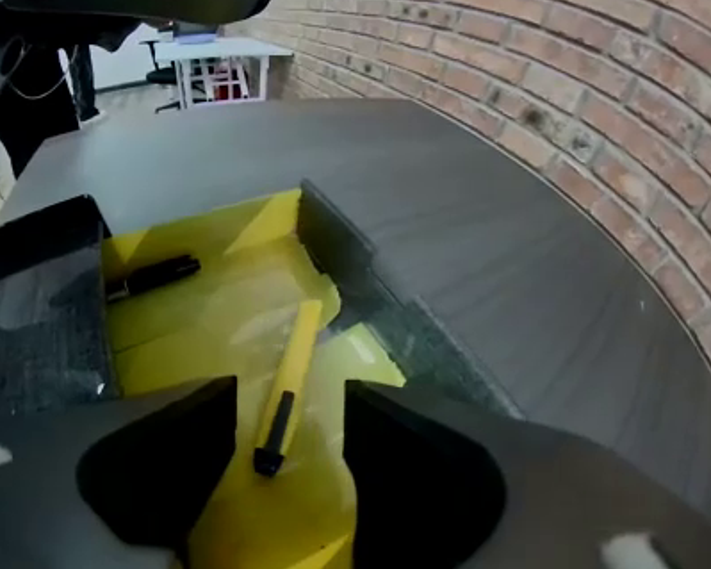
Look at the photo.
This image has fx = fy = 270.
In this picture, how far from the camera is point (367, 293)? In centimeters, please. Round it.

approximately 17 cm

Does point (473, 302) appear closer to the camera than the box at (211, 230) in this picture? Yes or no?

no

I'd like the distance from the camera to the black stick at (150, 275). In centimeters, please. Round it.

approximately 14 cm

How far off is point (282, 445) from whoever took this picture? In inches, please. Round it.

approximately 5 in

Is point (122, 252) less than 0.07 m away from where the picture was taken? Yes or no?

no

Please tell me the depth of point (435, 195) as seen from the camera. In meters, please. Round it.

approximately 0.31 m

